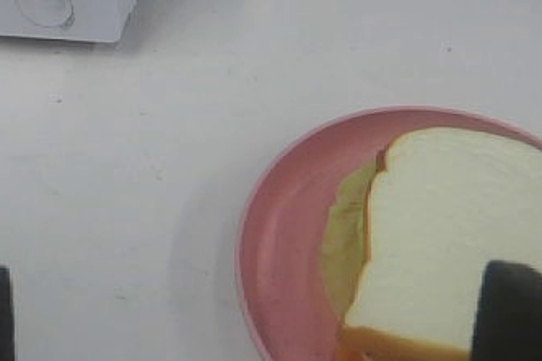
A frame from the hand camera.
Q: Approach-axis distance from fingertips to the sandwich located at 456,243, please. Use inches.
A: About 9.3in.
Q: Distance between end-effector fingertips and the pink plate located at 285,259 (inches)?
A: About 12.5in.
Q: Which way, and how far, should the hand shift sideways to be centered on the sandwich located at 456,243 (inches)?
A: 4.2in to the right.
